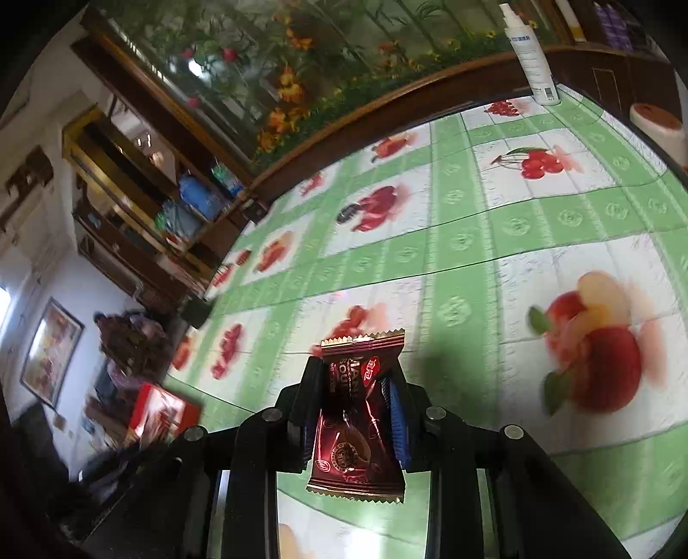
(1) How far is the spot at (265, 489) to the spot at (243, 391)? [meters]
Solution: About 0.246 meters apart.
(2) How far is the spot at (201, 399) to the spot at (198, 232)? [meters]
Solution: About 1.716 meters apart.
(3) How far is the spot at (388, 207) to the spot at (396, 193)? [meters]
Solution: About 0.027 meters apart.
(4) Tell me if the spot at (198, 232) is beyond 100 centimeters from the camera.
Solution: yes
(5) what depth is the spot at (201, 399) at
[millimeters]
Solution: Approximately 312 millimeters.
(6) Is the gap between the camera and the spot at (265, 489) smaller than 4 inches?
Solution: yes
